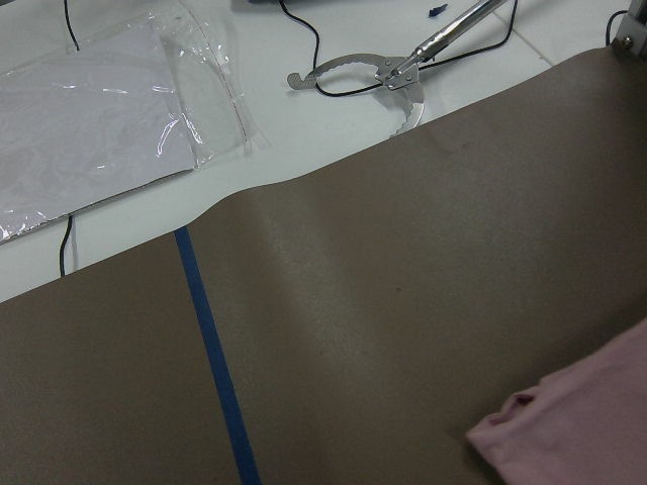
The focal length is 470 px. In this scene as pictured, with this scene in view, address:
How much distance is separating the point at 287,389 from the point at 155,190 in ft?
1.067

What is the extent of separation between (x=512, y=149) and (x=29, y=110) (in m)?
0.592

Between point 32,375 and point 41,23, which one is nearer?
point 32,375

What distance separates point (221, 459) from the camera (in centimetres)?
26.1

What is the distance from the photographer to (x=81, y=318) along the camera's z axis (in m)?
0.322

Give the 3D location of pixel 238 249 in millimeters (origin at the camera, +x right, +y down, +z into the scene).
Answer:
(-60, 3, 330)

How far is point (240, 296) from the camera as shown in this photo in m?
0.311

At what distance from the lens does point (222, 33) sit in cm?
64.0

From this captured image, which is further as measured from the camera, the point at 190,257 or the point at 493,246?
the point at 190,257

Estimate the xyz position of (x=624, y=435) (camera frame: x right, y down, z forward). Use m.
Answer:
(0.150, 0.096, 0.234)

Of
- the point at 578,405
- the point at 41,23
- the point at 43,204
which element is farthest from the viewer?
the point at 41,23

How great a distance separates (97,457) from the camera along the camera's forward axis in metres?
0.272

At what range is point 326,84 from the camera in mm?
558

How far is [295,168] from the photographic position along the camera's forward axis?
0.500m

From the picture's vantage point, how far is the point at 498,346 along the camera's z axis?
0.879ft

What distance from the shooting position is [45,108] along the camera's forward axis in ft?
1.985

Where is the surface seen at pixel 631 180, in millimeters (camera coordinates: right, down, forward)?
(202, -43, 308)

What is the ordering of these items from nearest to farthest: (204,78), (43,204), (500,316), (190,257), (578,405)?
(578,405)
(500,316)
(190,257)
(43,204)
(204,78)

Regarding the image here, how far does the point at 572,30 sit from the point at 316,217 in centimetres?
42.4

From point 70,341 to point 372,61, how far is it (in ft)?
1.422

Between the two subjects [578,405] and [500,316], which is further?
[500,316]

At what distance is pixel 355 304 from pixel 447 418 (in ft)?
0.276

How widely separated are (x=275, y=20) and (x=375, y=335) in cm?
51.5
